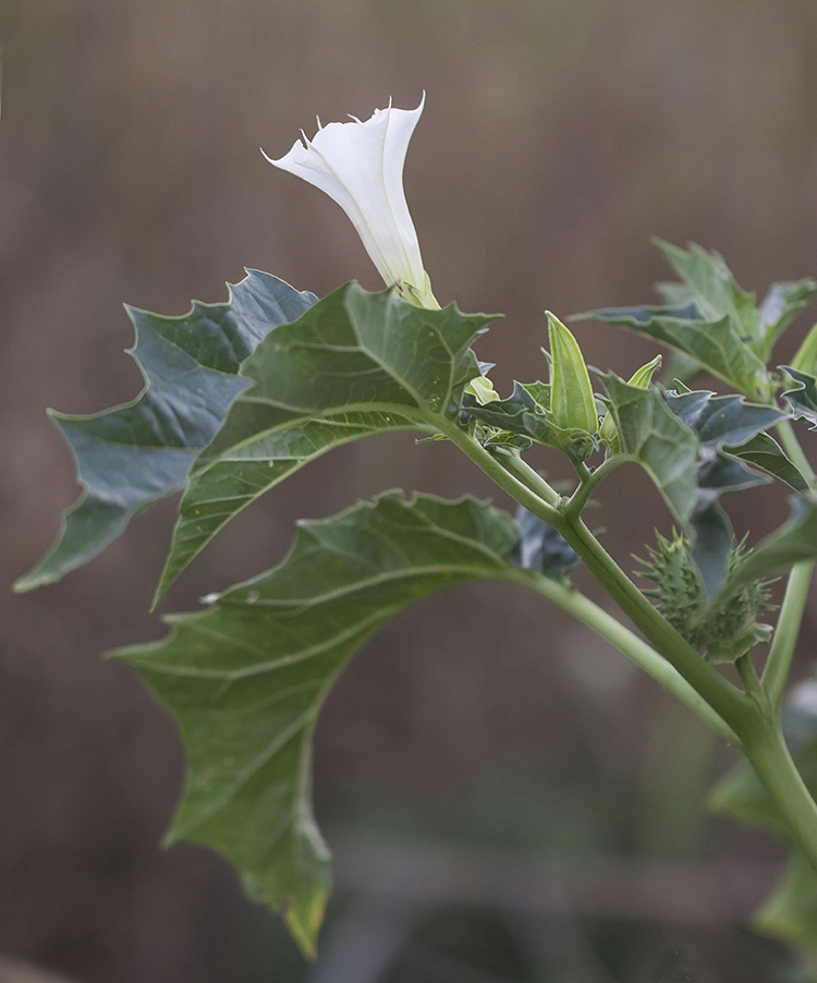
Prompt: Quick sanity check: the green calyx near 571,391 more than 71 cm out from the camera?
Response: no

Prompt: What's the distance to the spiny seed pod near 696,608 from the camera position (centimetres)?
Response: The camera is 35.2 cm from the spiny seed pod near 696,608.

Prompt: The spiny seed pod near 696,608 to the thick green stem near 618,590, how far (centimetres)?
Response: Best guess: 3.3 cm.

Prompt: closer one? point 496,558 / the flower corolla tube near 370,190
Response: The flower corolla tube near 370,190, by the look of it.

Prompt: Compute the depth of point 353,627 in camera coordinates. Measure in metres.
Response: The camera is 0.415 m from point 353,627.

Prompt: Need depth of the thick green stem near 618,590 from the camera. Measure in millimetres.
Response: Depth: 330 mm.

